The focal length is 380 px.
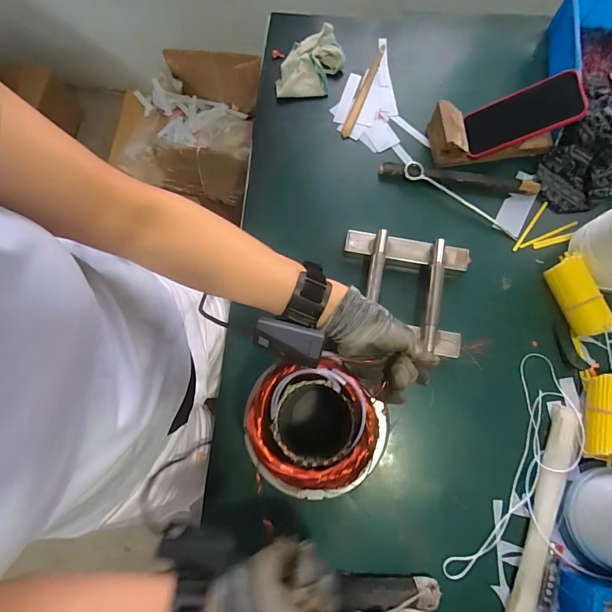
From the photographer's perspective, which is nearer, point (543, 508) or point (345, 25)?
point (543, 508)

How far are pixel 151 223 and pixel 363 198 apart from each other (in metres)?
0.446

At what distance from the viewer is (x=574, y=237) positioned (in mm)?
590

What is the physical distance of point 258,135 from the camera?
691 mm

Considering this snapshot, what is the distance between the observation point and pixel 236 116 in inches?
47.23

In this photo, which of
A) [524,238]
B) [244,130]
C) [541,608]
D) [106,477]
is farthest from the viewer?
[244,130]

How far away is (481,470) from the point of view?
0.548 m

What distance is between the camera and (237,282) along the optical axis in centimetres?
36.5

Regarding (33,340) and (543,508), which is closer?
(33,340)

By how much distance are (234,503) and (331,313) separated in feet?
1.089

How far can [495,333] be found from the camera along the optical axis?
1.936ft

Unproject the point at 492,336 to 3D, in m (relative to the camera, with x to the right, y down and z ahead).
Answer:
(0.291, 0.048, 0.586)

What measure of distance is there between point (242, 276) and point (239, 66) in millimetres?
988

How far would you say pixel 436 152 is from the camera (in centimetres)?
62.9

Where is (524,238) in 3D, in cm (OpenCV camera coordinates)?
(35.8, -11.1, 61.5)

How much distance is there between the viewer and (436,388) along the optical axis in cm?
58.4

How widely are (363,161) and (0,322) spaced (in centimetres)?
60.0

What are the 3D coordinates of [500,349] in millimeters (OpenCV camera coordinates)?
(303, 68, 584)

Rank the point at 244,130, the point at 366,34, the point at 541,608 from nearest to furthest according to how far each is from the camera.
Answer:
1. the point at 541,608
2. the point at 366,34
3. the point at 244,130

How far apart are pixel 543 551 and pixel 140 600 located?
50.9 centimetres

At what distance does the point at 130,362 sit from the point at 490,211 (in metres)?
0.598

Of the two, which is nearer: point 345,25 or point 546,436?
point 546,436

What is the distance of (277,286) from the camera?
1.223 feet
